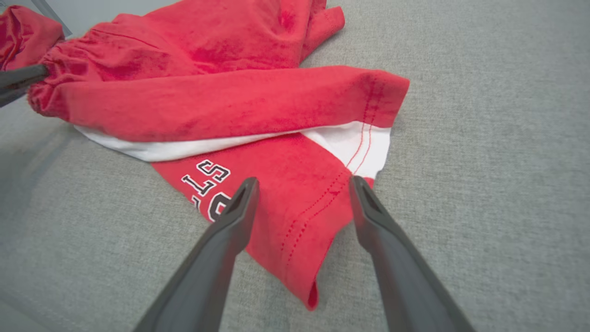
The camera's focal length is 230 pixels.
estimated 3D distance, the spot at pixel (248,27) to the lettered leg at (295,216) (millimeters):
155
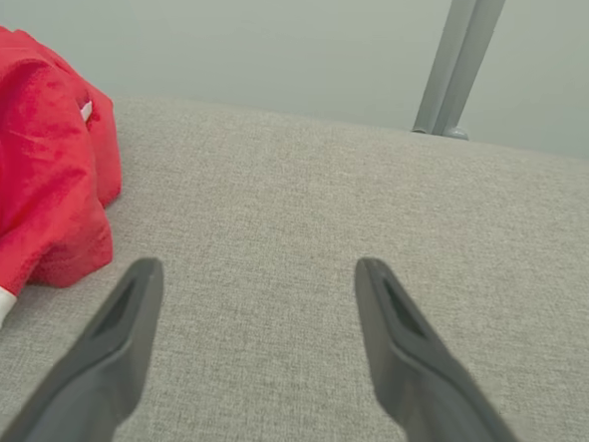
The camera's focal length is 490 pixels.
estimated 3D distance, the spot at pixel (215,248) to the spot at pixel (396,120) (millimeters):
572
